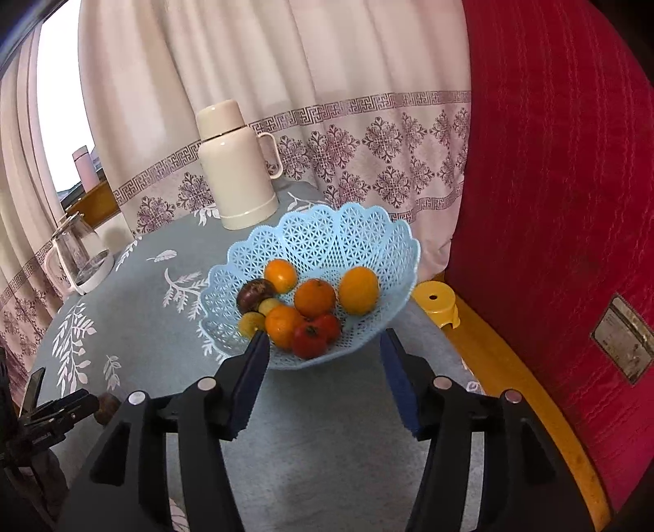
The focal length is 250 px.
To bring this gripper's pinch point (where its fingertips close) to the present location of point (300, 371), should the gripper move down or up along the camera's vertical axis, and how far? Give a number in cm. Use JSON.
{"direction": "down", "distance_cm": 4.8}

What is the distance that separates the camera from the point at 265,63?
500 mm

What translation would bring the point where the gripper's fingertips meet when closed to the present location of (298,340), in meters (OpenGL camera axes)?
(-0.020, -0.015, -0.050)

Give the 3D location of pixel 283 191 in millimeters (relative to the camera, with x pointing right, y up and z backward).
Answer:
(-94, 181, -553)

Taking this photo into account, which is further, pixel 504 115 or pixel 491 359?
pixel 491 359

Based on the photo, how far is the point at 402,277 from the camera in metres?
0.214

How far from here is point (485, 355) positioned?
0.841 m

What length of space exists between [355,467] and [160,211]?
2.545ft

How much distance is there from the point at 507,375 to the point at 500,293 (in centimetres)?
33.5

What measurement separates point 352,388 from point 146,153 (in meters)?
0.756

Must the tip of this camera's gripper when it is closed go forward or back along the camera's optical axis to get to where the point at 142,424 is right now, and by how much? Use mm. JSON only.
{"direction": "back", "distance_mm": 81}

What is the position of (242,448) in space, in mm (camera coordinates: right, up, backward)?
(-62, -134, -148)

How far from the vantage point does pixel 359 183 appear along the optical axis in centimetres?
80.0

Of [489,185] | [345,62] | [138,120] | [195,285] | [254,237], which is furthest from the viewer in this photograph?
[489,185]

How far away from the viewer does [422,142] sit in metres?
0.745

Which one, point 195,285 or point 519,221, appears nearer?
point 195,285

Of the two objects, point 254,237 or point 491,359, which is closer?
point 254,237

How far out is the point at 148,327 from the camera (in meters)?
0.285

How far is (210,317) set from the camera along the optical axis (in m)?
0.218

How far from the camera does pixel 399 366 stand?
0.292 feet

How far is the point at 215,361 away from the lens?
0.734 ft

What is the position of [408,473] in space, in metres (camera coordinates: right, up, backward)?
(0.052, -0.126, -0.111)

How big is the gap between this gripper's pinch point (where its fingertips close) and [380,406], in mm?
77

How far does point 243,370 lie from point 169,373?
0.205 metres

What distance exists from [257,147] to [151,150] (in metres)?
0.393

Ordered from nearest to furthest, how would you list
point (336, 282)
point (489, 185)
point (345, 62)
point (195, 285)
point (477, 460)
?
point (477, 460), point (336, 282), point (195, 285), point (345, 62), point (489, 185)
